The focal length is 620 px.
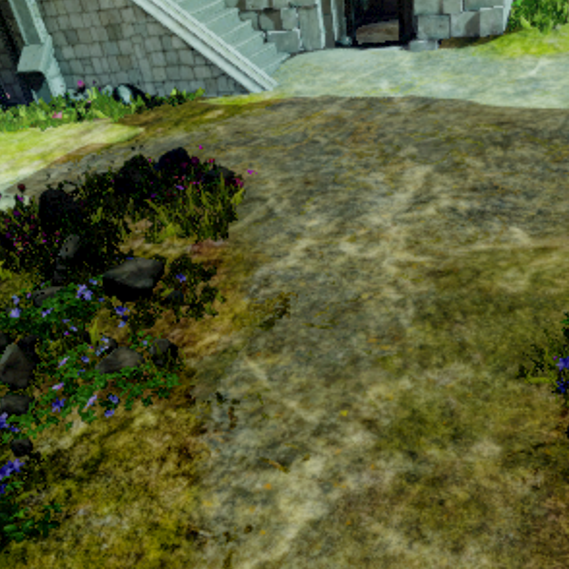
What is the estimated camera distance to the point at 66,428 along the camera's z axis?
460cm

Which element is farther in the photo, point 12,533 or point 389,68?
point 389,68

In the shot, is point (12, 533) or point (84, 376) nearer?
point (12, 533)

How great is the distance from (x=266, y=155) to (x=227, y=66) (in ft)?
13.8

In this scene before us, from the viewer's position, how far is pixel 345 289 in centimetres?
577

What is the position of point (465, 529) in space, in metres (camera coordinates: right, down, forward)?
(1.02, 1.38, 3.26)

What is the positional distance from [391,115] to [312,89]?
266 cm

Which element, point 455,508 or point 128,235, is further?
point 128,235

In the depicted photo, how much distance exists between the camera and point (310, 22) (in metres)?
14.2

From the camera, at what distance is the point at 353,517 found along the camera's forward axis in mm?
3465

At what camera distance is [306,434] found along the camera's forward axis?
13.6ft

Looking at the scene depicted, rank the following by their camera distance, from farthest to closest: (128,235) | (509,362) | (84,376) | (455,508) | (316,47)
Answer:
(316,47), (128,235), (84,376), (509,362), (455,508)

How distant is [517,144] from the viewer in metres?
8.34

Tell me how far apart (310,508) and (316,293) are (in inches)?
100

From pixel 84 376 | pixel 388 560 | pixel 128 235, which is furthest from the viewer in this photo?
pixel 128 235

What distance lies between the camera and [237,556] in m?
3.37

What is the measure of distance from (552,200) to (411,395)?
3.79 metres

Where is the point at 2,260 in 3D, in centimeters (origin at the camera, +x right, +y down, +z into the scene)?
(-321, -22, 736)

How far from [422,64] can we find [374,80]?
45.4 inches

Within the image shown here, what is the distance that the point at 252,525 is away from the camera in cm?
355

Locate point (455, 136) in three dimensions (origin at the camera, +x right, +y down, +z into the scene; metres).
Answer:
(2.38, -1.97, 8.85)

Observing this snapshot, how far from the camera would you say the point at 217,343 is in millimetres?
5339

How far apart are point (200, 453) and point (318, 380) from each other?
106 centimetres
